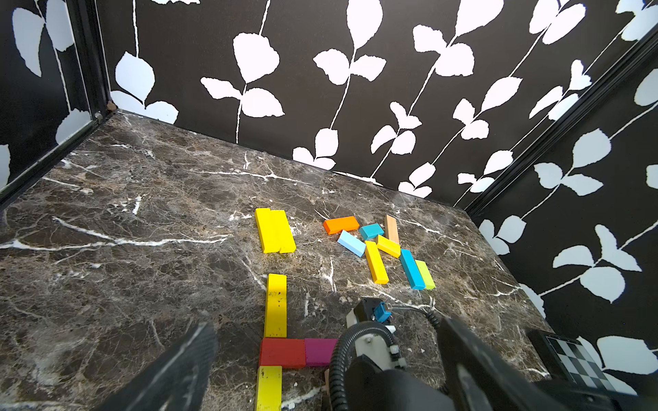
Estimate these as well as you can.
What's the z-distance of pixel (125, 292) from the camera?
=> 12 inches
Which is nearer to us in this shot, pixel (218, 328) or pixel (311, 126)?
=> Pixel (218, 328)
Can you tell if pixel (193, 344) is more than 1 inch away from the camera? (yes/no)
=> Yes
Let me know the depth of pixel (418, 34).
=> 21 inches
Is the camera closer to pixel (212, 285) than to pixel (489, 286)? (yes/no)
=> Yes
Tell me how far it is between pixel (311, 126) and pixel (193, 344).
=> 24 inches
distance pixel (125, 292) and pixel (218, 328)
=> 5 inches
